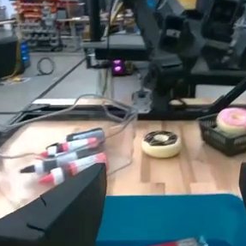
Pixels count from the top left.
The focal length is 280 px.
Q: For this image, determine the depth of the surface at (168, 79). Give it in centimetres.
A: 68.9
Q: Please report the distance between the lens and the blue bin at (168, 212). Give it in centimetres.
A: 34.9
Q: For this photo, is the surface at (51, 94) or the pink-frosted donut at (236, 121) closer to the camera?
A: pink-frosted donut at (236, 121)
Q: Please determine whether the surface at (97, 225) is closer to the camera than the surface at (171, 173).
A: Yep
Q: What's the distance between the blue bin at (168, 212) and the pink-frosted donut at (236, 121)? Give it in centimetres.
A: 30.1
Q: How far back from the lens is the surface at (35, 196)? Give it in centimetres.
A: 47.3
Q: How much deeper does the surface at (59, 46) sit in the image than the surface at (98, 159)? Give it in centimetres.
A: 486.7
Q: Based on this photo, what's the distance between the surface at (97, 225) and the surface at (35, 196)? Give it in centimetres.
A: 41.1
